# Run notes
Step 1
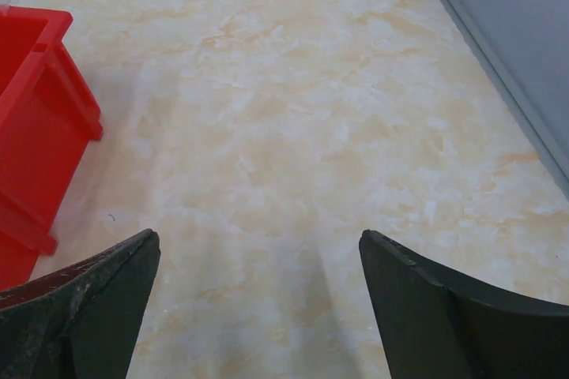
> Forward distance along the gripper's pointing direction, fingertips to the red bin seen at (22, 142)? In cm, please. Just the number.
5.5
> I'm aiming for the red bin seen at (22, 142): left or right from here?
left
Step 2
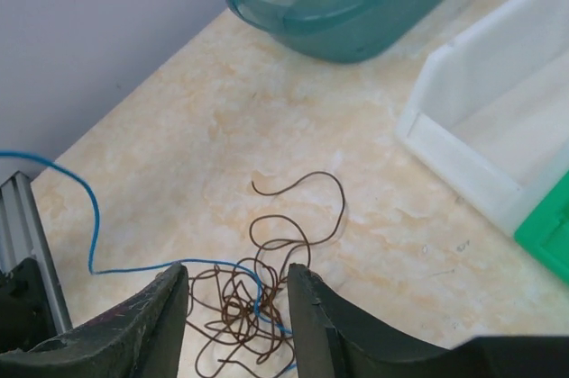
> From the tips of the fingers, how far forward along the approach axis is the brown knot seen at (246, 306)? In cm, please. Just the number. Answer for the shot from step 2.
7.4
